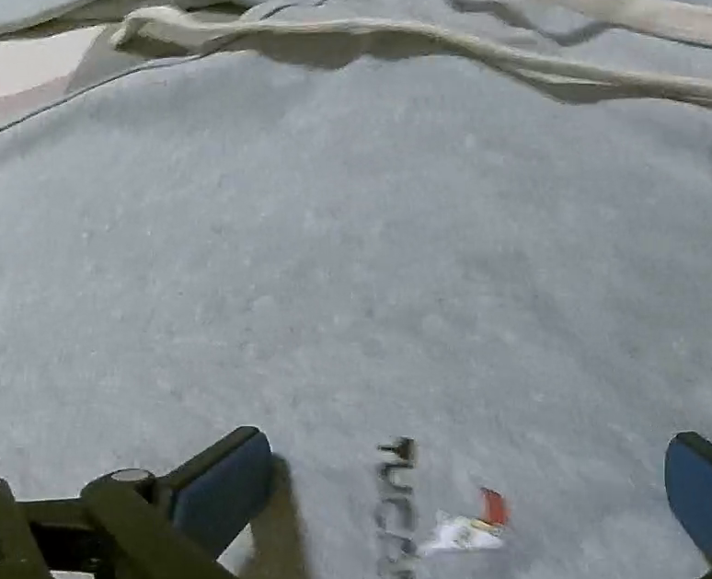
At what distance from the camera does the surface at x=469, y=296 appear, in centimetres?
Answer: Its depth is about 17.7 centimetres.
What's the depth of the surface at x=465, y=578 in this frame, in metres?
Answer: It's 0.135 metres away.
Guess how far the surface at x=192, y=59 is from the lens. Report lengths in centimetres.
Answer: About 27.4 centimetres from the camera.
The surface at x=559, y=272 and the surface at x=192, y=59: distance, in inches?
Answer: It's about 7.2 inches.
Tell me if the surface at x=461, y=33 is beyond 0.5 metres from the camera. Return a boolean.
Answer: false
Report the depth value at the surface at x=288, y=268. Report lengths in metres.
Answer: 0.196 metres.
